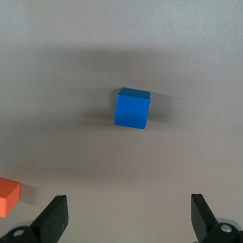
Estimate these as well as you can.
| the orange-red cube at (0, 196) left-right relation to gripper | left |
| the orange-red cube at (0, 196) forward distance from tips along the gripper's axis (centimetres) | 23.2 |
